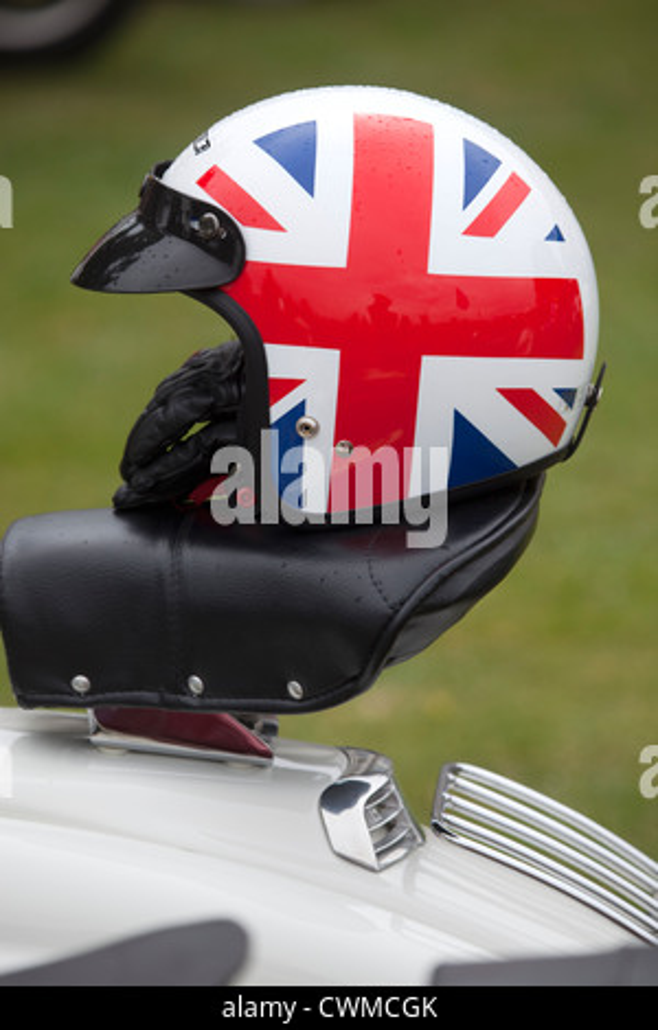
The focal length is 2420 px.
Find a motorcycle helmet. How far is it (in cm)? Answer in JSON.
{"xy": [376, 288], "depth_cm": 132.7}
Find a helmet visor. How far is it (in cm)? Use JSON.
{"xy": [165, 246], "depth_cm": 135.4}
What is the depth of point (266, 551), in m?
1.34
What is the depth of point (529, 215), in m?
1.36
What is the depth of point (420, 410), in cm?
134.3
